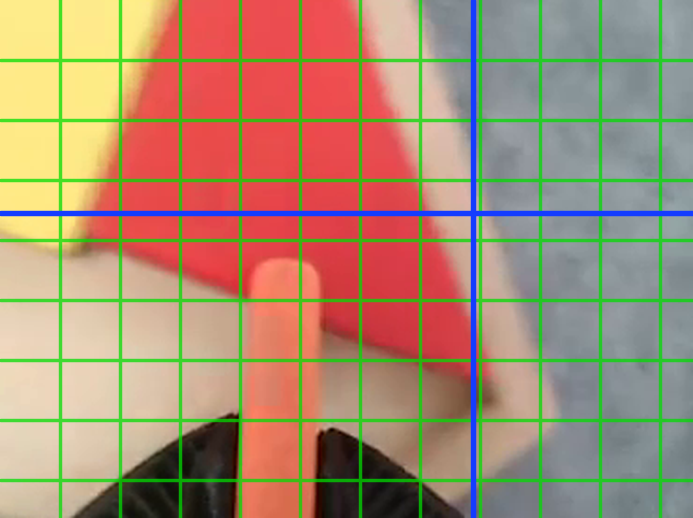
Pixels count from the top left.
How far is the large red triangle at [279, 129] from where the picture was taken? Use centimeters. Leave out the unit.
12.1
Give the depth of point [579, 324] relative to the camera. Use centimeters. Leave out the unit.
15.9
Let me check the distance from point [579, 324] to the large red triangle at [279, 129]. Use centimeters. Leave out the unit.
7.2
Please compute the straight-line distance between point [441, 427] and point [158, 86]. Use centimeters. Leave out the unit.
6.9
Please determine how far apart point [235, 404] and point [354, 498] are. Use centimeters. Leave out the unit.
2.5
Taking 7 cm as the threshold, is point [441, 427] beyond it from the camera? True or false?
true
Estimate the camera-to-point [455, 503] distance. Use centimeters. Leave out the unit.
14.5
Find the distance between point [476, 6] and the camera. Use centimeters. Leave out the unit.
14.8
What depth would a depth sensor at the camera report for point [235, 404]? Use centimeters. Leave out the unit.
12.3
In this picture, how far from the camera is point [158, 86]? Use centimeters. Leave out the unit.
11.2
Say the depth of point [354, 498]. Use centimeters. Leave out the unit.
10.7
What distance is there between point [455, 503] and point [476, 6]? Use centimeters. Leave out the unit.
8.6
